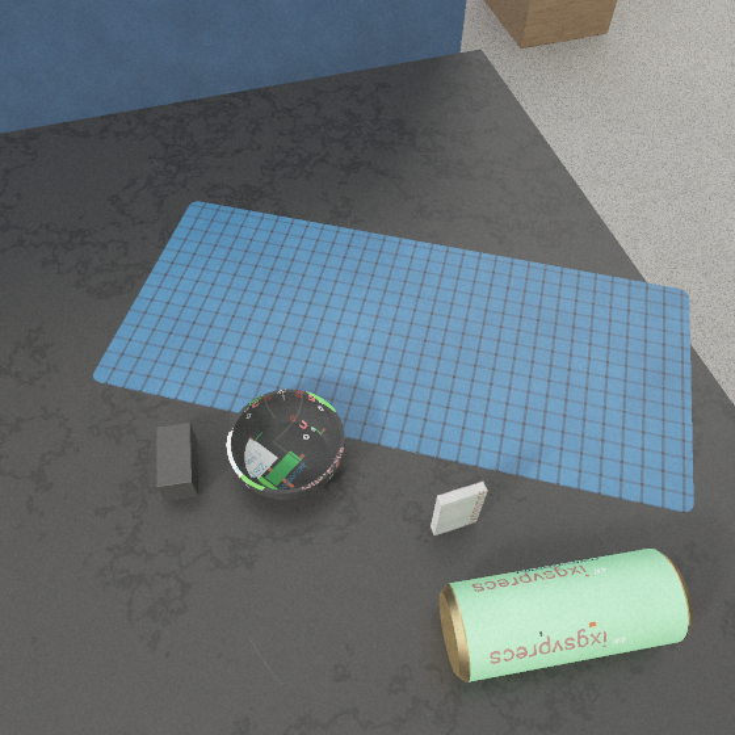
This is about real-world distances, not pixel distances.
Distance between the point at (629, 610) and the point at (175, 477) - 285 mm
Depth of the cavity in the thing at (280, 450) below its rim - 24 mm
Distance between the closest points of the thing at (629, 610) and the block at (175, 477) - 173 mm
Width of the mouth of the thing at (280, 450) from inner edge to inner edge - 74 mm
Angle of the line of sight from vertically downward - 34 deg
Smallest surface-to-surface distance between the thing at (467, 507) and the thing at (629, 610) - 40 mm
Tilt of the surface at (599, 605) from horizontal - 12 deg
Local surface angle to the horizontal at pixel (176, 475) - 1 deg
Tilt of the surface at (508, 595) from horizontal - 20 deg
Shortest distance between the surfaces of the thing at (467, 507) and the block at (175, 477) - 158 mm
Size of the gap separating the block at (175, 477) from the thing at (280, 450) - 24 mm
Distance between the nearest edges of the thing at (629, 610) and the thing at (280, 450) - 101 mm
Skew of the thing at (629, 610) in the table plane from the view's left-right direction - 10 deg
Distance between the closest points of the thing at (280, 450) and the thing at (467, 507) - 70 mm
